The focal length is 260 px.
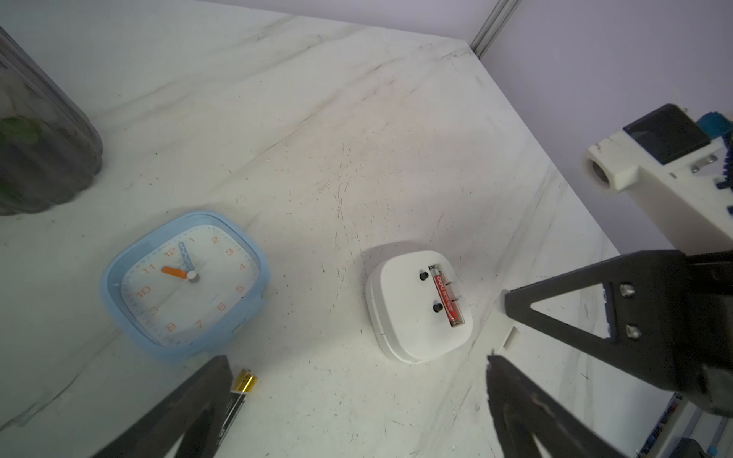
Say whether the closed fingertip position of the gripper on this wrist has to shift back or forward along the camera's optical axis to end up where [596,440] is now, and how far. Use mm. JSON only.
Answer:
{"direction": "back", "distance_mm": 34}

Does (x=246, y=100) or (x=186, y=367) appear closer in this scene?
(x=186, y=367)

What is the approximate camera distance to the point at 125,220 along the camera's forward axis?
22.2cm

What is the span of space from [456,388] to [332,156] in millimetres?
279

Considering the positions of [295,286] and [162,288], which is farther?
[295,286]

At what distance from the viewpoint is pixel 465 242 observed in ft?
1.12

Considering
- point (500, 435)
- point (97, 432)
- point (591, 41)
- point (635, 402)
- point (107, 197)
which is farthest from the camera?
point (591, 41)

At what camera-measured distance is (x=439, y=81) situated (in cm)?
50.0

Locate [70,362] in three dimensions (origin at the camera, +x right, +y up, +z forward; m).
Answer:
(-0.197, -0.087, 0.174)

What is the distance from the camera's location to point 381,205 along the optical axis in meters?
0.32

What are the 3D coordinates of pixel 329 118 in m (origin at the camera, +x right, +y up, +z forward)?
(-0.043, 0.139, 0.357)

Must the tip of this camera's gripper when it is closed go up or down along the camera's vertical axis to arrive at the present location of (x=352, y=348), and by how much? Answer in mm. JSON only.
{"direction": "down", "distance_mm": 56}

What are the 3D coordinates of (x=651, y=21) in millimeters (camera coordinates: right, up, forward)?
(479, 314, 422)

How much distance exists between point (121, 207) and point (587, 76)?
0.75m

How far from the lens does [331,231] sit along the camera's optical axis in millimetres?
283

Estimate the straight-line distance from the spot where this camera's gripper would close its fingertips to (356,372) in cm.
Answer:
15.3

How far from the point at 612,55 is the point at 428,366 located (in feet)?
2.00

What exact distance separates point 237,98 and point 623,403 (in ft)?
1.94

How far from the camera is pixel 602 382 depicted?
1.039ft

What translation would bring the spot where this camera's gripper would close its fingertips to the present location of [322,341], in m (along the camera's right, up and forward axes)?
(-0.035, -0.047, 0.137)

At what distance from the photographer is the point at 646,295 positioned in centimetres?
13.9

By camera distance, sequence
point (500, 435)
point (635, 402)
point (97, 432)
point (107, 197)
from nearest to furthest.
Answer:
point (500, 435) → point (97, 432) → point (107, 197) → point (635, 402)

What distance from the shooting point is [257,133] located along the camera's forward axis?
0.31m

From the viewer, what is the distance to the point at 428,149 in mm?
401

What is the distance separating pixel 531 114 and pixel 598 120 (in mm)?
125

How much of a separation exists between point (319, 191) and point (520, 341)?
0.947 ft

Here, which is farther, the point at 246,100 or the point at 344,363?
the point at 246,100
